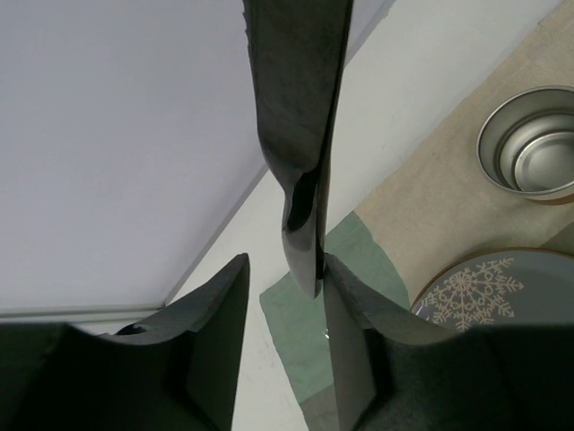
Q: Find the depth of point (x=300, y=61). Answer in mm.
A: 68
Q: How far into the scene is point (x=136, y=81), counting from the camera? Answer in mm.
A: 424
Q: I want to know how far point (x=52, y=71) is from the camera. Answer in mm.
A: 381
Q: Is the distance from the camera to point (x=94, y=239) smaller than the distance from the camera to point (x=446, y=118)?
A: no
